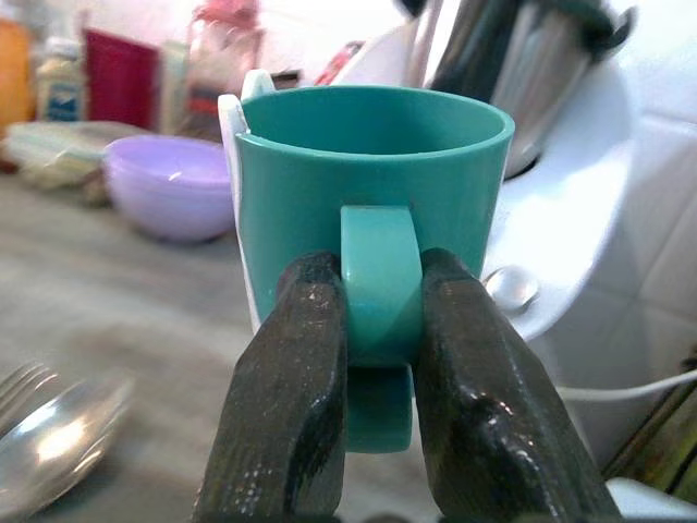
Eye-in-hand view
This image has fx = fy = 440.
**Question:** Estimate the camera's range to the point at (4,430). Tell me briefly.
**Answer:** Roughly 19.0 cm from the viewpoint.

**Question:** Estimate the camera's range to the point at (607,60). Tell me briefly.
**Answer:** Roughly 39.6 cm from the viewpoint.

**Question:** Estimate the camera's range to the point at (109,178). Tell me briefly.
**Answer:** Roughly 40.0 cm from the viewpoint.

